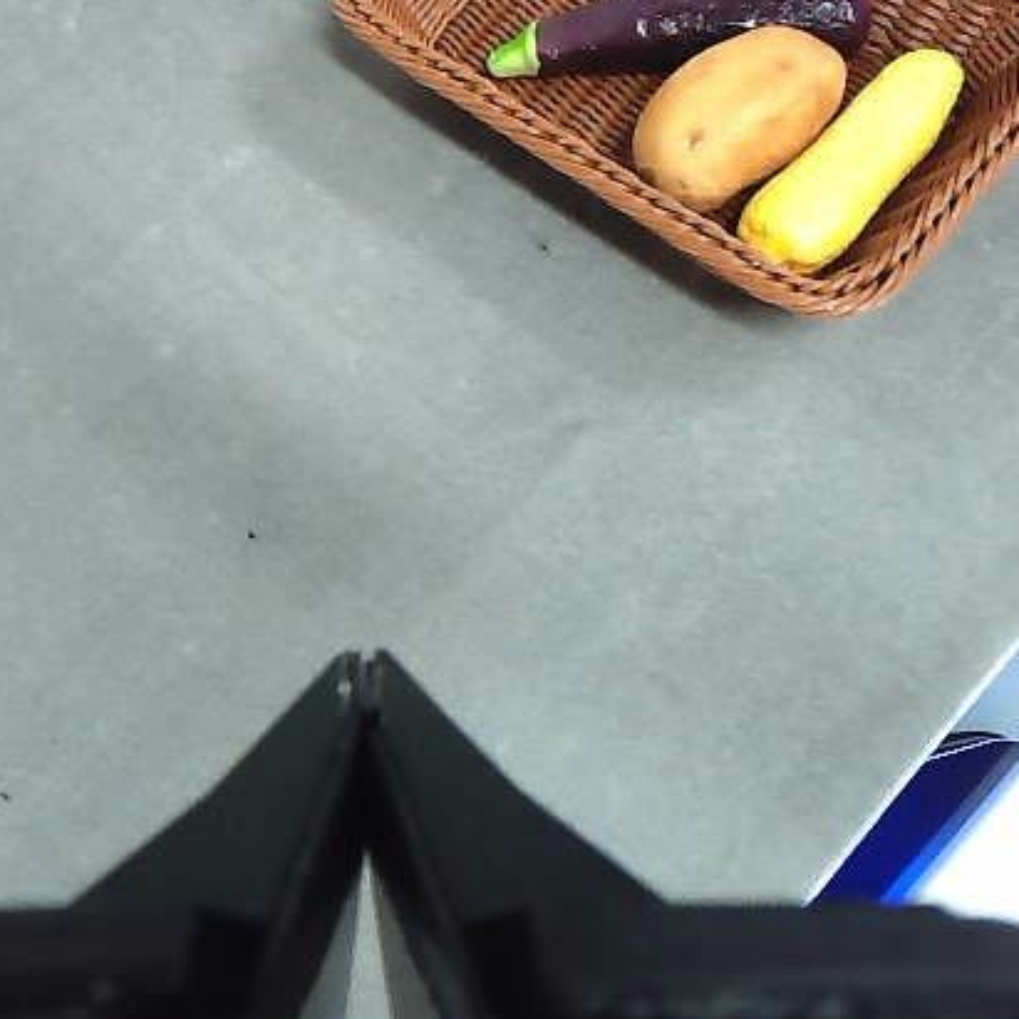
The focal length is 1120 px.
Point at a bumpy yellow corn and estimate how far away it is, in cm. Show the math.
Position in the image: (821, 199)
Edge pixels: (829, 129), (891, 190)
Apparent span = sqrt((891 - 829)^2 + (190 - 129)^2) = 87 px
Actual span: about 3.6 cm
Depth = focal length * actual span / apparent span = 1120 * 3.6 / 87 = 46.3 cm
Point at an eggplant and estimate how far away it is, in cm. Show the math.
Position in the image: (655, 26)
Edge pixels: (514, 38), (870, 9)
Apparent span = sqrt((870 - 514)^2 + (38 - 9)^2) = 357 px
Actual span: about 15.7 cm
Depth = focal length * actual span / apparent span = 1120 * 15.7 / 357 = 49.3 cm
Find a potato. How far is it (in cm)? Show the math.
Position in the image: (754, 97)
Edge pixels: (659, 190), (812, 38)
Apparent span = sqrt((812 - 659)^2 + (190 - 38)^2) = 216 px
Actual span: about 9.1 cm
Depth = focal length * actual span / apparent span = 1120 * 9.1 / 216 = 47.2 cm
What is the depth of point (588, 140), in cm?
52.6
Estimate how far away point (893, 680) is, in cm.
43.2
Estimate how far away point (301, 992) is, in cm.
8.8
